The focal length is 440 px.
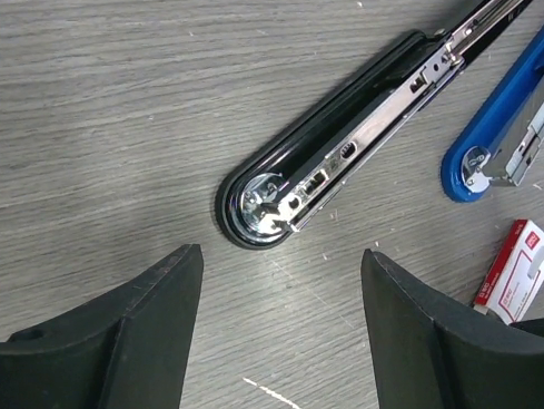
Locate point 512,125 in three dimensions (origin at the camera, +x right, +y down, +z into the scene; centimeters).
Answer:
(14.6, -4.8, 25.8)

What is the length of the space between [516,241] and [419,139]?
0.10 m

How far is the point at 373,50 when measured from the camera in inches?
9.37

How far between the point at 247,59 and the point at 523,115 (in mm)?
172

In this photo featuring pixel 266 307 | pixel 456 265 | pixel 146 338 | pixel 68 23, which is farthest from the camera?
pixel 456 265

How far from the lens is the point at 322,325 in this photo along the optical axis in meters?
0.23

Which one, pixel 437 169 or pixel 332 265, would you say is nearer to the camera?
pixel 332 265

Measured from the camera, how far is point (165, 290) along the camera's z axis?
104mm

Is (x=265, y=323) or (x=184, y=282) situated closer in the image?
(x=184, y=282)

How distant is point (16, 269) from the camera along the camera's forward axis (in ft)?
0.57

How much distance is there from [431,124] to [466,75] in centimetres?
4.4

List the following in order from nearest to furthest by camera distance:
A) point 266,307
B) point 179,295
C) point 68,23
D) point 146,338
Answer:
1. point 146,338
2. point 179,295
3. point 68,23
4. point 266,307

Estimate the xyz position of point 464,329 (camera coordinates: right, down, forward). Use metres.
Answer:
(0.035, 0.023, 0.077)

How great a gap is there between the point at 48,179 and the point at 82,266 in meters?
0.04

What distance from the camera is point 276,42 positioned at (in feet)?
0.70

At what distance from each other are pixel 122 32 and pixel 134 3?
1.4 centimetres

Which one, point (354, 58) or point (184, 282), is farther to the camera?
point (354, 58)

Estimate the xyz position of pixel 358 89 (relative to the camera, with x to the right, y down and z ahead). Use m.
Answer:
(0.045, -0.059, 0.225)

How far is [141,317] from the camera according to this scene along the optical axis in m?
0.09

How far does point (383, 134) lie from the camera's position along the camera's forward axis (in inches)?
8.28

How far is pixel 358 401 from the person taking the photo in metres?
0.25

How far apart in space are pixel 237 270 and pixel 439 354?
14.7 centimetres

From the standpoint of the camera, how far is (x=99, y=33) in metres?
0.18
